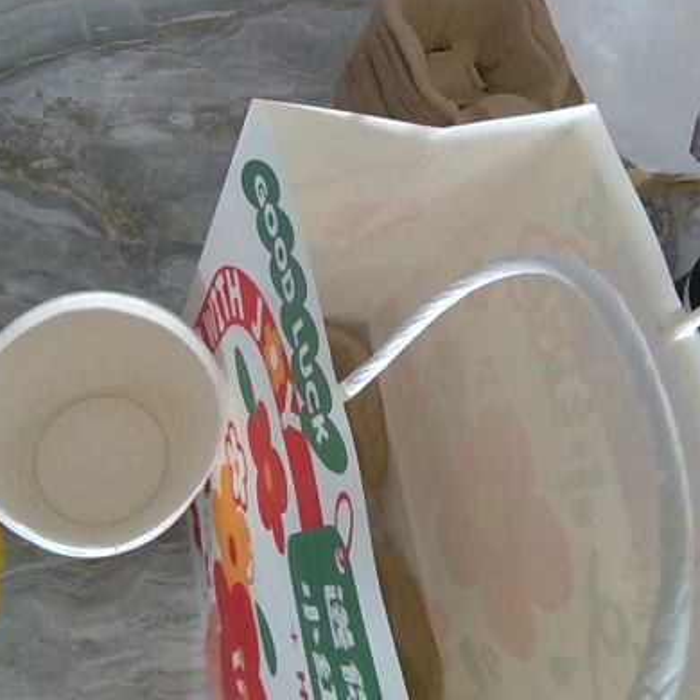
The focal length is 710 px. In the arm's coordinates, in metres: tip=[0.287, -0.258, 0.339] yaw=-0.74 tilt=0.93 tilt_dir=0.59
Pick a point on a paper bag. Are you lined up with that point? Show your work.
Paper bag: at (277, 306)
Going straight down, the gripper lands at: (163, 589)
Offset right in the picture: about 0.007 m
Offset up in the picture: about 0.067 m
Picture right, in the arm's axes = (cos(yaw), sin(yaw)) = (cos(-0.74), sin(-0.74)) = (0.738, -0.674)
Picture up, in the arm's axes = (-sin(yaw), cos(yaw)) = (0.674, 0.738)
Move = offset right * picture right + offset up * picture up = 0.007 * (0.738, -0.674) + 0.067 * (0.674, 0.738) = (0.050, 0.045) m
Goal = tip + move = (0.287, -0.258) + (0.050, 0.045) = (0.337, -0.213) m
Distance to move = sqrt(0.050^2 + 0.045^2) = 0.067 m
Lined up (within 0.02 m)? 0.067 >= 0.02, so no
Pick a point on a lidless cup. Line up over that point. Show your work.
Lidless cup: at (92, 447)
Going straight down, the gripper lands at: (163, 589)
Offset right in the picture: about -0.043 m
Offset up in the picture: about 0.061 m
Picture right, in the arm's axes = (cos(yaw), sin(yaw)) = (cos(-0.74), sin(-0.74)) = (0.738, -0.674)
Picture up, in the arm's axes = (-sin(yaw), cos(yaw)) = (0.674, 0.738)
Move = offset right * picture right + offset up * picture up = -0.043 * (0.738, -0.674) + 0.061 * (0.674, 0.738) = (0.009, 0.074) m
Goal = tip + move = (0.287, -0.258) + (0.009, 0.074) = (0.296, -0.184) m
Distance to move = sqrt(0.009^2 + 0.074^2) = 0.075 m
Lined up to begin with (within 0.02 m)? 0.075 >= 0.02, so no
